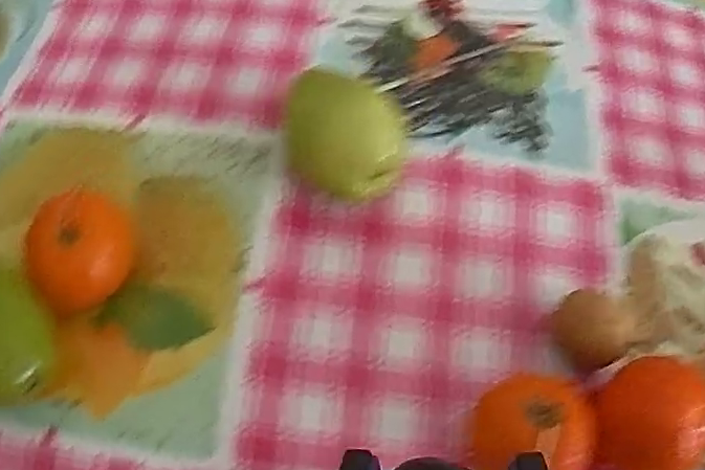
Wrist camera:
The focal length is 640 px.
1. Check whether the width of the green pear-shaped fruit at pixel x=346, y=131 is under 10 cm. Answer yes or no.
Yes.
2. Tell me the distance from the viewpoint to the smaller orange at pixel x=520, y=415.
17.5 cm.
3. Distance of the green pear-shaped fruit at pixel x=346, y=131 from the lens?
19.5 cm.
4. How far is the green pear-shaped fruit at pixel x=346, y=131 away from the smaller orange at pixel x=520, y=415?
10.1 cm.
